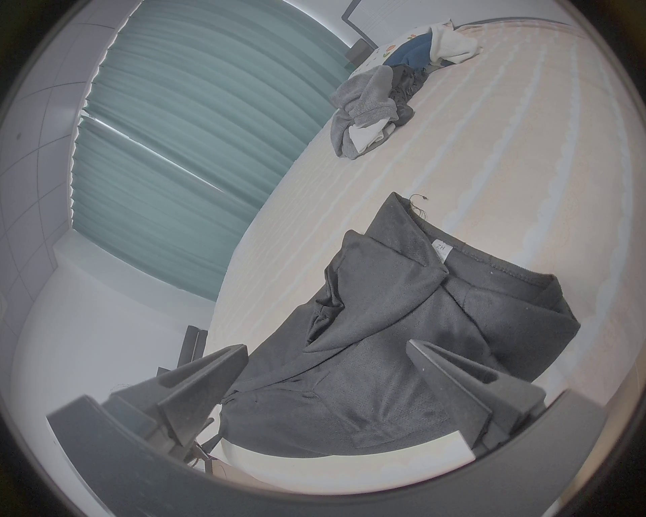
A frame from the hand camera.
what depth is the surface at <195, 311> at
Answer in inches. About 81.4 in from the camera.
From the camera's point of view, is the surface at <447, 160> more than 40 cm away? No
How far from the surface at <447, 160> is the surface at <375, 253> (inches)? I'd say 6.2 in.
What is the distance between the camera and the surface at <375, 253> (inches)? Depth: 7.5 in.
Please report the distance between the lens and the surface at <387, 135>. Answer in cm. Roughly 30.4 cm.
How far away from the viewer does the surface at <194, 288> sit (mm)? It's roughly 2091 mm from the lens.
